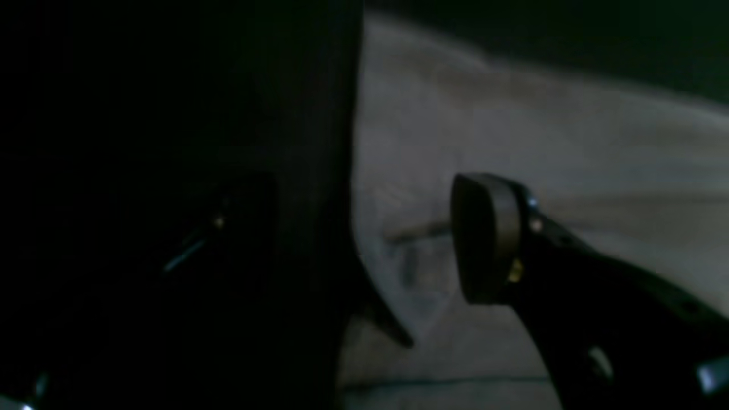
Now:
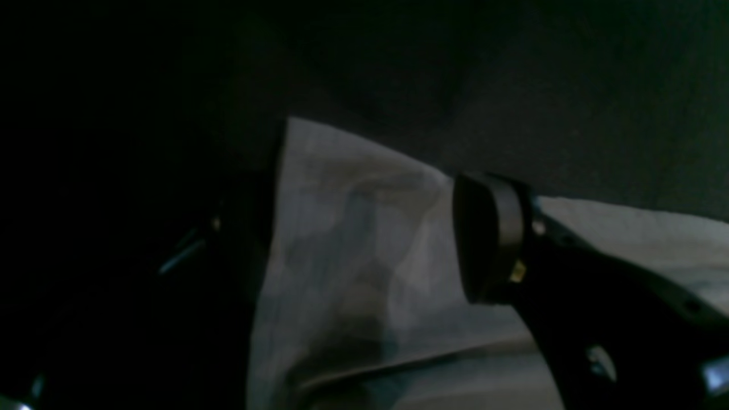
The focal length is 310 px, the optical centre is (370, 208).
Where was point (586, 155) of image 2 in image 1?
[622, 52]
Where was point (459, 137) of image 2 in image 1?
[507, 39]
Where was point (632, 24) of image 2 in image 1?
out of view
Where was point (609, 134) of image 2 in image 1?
[642, 34]
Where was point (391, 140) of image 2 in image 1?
[453, 42]
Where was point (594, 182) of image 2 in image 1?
[633, 77]
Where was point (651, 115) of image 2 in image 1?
[682, 16]
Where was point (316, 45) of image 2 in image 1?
out of view
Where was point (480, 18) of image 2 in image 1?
out of view
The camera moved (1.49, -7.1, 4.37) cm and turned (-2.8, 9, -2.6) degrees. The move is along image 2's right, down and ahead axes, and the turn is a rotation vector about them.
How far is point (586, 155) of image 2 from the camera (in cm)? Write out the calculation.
Same point in image 1: (622, 52)
Lens distortion: small
Corrected for the turn = (622, 52) rotated by (2.8, -9, 2.6) degrees = (561, 60)
Parallax in y = 60 - 155 = -95 px
Pixels from centre = 60 - 208 = -148 px
Depth = (focal length * move down - pixels from centre * move ahead) / parallax = (310 * (-7.1) - (-148) * 4.37) / (-95) = (-2201 - (-646.76)) / (-95) = -1554.24 / (-95) = 16.4 cm
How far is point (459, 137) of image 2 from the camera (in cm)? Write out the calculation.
Same point in image 1: (507, 39)
Lens distortion: small
Corrected for the turn = (507, 39) rotated by (2.8, -9, 2.6) degrees = (462, 34)
Parallax in y = 34 - 137 = -103 px
Pixels from centre = 34 - 208 = -174 px
Depth = (focal length * move down - pixels from centre * move ahead) / parallax = (310 * (-7.1) - (-174) * 4.37) / (-103) = (-2201 - (-760.38)) / (-103) = -1440.62 / (-103) = 14.0 cm
